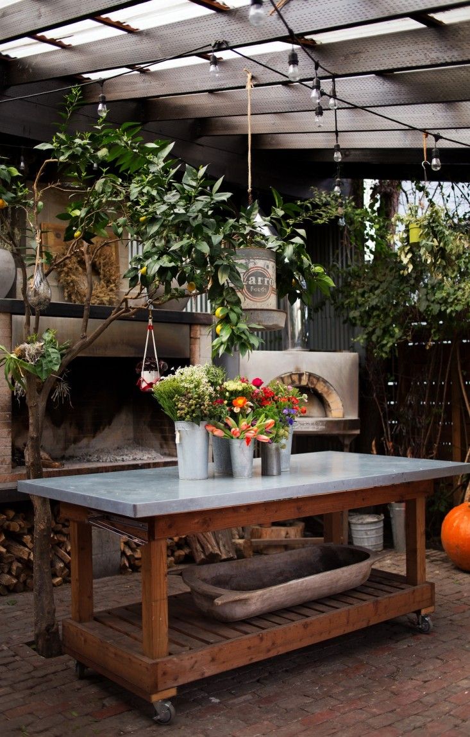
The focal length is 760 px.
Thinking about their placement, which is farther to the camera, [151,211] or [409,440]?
[409,440]

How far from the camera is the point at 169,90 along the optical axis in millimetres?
5680

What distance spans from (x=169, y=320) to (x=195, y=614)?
321 cm

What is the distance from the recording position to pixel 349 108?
6.01 m

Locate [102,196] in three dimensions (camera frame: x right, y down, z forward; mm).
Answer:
(-805, -1045, 4613)

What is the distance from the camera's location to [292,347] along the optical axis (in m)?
7.95

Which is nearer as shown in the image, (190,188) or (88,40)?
(190,188)

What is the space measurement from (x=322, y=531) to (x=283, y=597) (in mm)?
3846

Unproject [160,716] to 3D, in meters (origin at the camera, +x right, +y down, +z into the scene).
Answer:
(-0.35, 1.64, 3.58)

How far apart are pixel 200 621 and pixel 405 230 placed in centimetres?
400

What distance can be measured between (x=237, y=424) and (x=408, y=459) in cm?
155

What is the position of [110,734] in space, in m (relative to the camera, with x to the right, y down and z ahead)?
(-0.58, 1.69, 3.51)

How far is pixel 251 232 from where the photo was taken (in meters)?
4.43

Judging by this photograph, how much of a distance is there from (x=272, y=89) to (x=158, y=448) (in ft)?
11.6

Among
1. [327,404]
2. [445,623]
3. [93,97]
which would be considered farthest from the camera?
[327,404]

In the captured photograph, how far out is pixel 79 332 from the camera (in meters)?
6.52

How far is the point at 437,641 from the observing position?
4734mm

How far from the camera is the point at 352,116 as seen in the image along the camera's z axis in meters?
6.16

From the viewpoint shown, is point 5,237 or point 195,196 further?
point 5,237

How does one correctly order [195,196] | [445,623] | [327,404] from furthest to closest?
1. [327,404]
2. [445,623]
3. [195,196]

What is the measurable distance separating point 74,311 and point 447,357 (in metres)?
3.79

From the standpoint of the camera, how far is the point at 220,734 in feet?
11.5

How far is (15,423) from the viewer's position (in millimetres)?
6793
